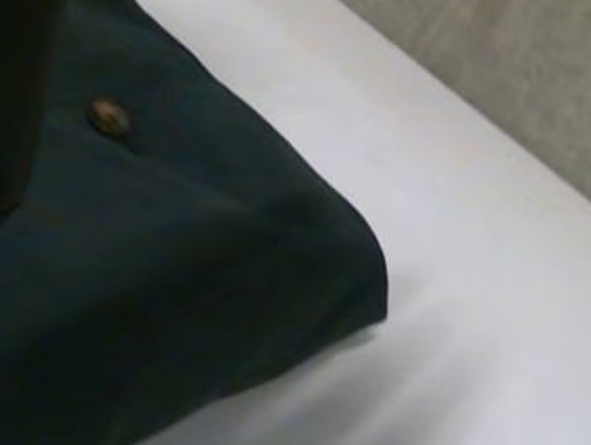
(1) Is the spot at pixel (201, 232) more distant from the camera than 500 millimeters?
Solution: no
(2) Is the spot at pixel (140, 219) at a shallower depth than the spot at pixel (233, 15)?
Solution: yes
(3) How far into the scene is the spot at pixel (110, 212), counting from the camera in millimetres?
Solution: It's roughly 199 millimeters from the lens.
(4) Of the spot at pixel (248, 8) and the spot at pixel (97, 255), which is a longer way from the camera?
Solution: The spot at pixel (248, 8) lies farther out.
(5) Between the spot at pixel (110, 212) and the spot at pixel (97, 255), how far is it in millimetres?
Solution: Close to 16 millimeters.
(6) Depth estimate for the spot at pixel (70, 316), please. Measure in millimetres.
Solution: It's roughly 174 millimeters from the lens.
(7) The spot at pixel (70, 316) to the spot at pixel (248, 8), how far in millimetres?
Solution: 451 millimeters
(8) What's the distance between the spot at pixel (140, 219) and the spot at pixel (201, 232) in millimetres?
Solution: The distance is about 18 millimeters.
